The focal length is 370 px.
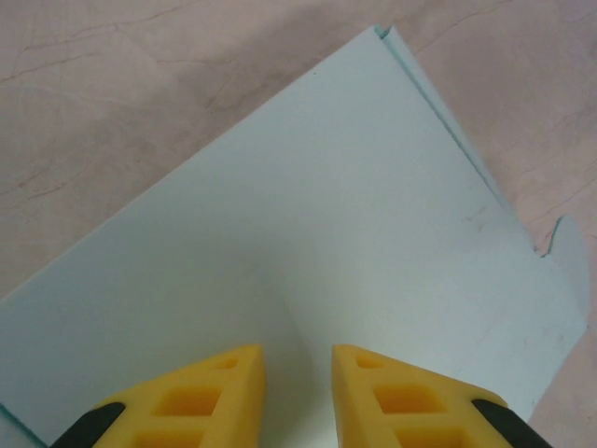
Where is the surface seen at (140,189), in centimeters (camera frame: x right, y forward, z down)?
(-5.3, 12.7, -1.2)

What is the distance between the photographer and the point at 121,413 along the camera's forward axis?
6.0cm

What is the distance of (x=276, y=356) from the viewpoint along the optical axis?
9.8 centimetres

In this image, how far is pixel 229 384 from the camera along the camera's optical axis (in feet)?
0.23

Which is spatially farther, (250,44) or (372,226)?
(250,44)

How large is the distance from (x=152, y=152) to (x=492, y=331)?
132 millimetres

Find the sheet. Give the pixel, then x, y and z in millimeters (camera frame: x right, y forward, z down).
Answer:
(326, 206), at (10, 105, -5)

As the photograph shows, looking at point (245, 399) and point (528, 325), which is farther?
point (528, 325)

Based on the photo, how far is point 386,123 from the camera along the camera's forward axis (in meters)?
0.12

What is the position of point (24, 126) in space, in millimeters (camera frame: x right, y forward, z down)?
(-85, 115, -31)

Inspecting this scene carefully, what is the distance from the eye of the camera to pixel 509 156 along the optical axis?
0.20 metres

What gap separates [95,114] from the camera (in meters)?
0.12

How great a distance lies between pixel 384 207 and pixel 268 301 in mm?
45

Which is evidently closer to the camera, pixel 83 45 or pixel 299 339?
pixel 299 339

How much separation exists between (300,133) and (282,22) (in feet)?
0.25

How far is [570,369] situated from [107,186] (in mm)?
253

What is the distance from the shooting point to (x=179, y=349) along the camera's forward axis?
9.0 centimetres

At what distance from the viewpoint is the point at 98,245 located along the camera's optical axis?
87 mm
